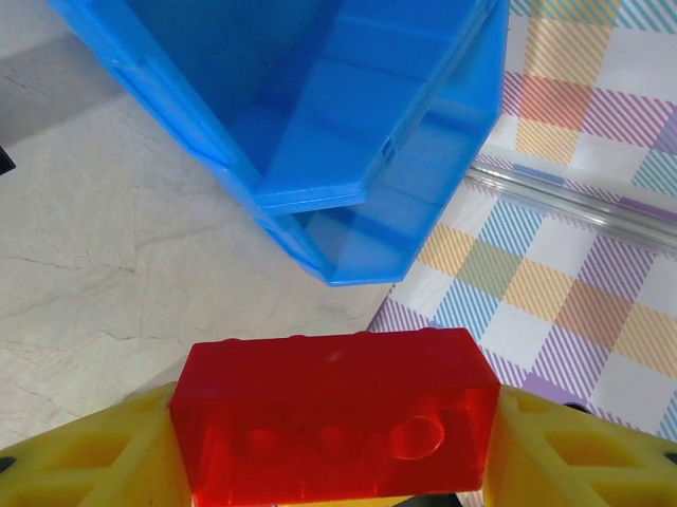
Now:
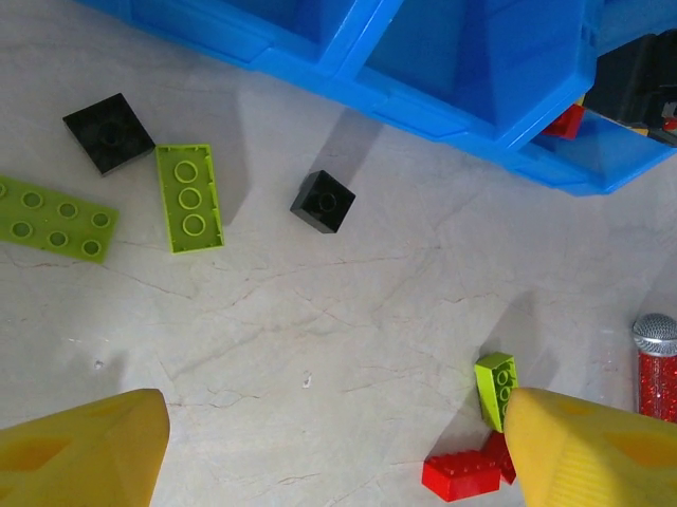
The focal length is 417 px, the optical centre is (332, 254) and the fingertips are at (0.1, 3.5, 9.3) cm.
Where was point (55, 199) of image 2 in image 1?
out of view
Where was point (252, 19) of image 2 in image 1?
out of view
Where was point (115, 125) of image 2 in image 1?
out of view
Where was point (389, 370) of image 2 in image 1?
out of view
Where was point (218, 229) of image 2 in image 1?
out of view
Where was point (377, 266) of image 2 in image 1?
[16, 268]
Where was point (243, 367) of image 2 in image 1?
out of view
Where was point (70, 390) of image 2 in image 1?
out of view
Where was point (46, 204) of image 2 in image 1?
out of view
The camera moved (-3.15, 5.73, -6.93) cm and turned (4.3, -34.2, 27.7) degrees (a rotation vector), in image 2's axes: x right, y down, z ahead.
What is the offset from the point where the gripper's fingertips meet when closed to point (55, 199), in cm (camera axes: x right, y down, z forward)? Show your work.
Match in image 1: out of view, so can't triangulate
Depth by eye ≈ 21.7 cm
Right of the camera ≈ -14.6 cm
Down from the camera ≈ -3.0 cm
Offset = (right, down, depth) - fingertips = (-14.6, -3.0, 21.7) - (0.1, 3.5, 9.3) = (-14.7, -6.5, 12.4) cm
Between the fingers? no
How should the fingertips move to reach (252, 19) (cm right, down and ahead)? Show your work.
Match in image 1: out of view, so can't triangulate
Depth by eye ≈ 22.1 cm
Right of the camera ≈ -4.3 cm
Down from the camera ≈ -12.6 cm
Offset = (right, down, depth) - fingertips = (-4.3, -12.6, 22.1) - (0.1, 3.5, 9.3) = (-4.4, -16.1, 12.8) cm
Between the fingers? no
